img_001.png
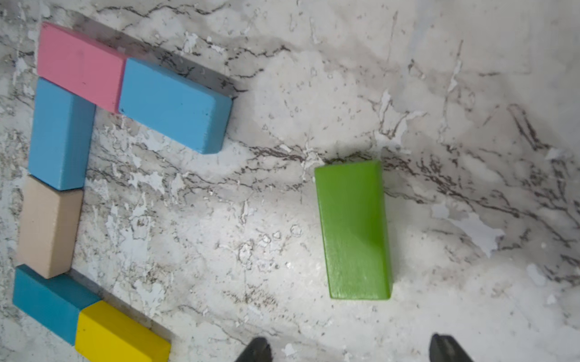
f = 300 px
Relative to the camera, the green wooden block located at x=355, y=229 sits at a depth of 5.3 inches.
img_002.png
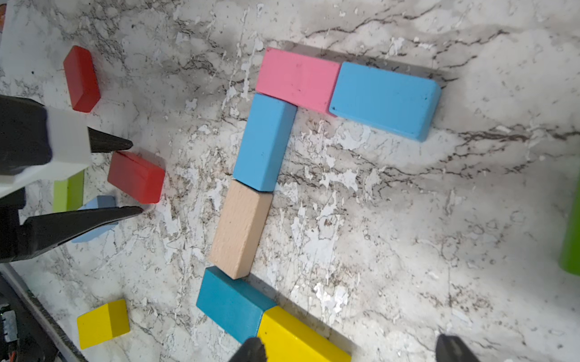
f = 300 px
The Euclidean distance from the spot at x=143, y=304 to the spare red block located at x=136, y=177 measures 4.3 inches.
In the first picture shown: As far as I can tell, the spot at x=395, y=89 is 5.2 inches from the camera.
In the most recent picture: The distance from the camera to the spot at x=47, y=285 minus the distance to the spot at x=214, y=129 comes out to 6.4 inches.
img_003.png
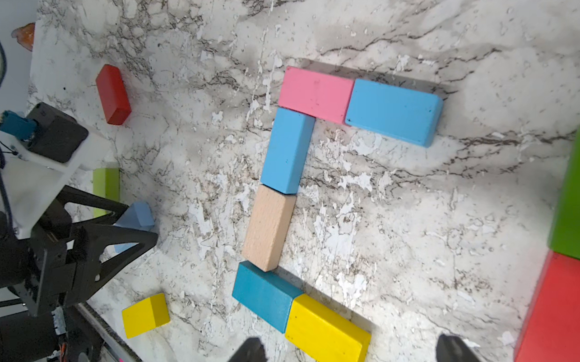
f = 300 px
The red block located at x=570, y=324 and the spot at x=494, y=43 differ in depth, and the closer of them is the red block located at x=570, y=324.
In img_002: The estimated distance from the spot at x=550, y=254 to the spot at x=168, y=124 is 11.6 inches.
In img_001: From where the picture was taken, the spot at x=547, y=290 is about 4.5 inches away.
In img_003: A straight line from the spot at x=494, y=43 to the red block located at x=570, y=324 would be 5.7 inches long.
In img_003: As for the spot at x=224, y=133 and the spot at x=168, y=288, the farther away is the spot at x=168, y=288.
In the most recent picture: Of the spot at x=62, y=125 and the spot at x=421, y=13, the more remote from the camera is the spot at x=62, y=125.
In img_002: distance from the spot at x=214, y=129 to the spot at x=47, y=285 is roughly 12.6 inches
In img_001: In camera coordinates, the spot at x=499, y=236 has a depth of 4.8 inches.
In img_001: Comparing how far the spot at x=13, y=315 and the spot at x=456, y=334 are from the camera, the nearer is the spot at x=456, y=334.
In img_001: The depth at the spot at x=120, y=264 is 8.8 inches.
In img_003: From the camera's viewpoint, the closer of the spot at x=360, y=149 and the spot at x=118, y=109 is the spot at x=360, y=149.
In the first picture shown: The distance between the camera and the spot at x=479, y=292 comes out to 5.0 inches.
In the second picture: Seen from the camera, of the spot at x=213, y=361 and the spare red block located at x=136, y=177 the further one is the spare red block located at x=136, y=177.
